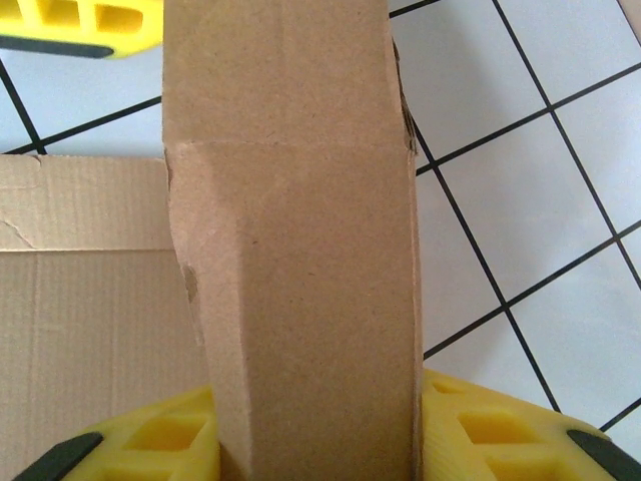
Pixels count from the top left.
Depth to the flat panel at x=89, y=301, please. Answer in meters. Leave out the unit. 0.202
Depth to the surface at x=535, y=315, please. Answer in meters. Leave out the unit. 0.251
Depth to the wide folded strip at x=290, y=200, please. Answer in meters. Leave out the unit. 0.064
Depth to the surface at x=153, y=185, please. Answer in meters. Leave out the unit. 0.214
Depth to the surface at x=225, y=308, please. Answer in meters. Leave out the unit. 0.062
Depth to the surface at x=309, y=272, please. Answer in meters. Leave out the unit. 0.064
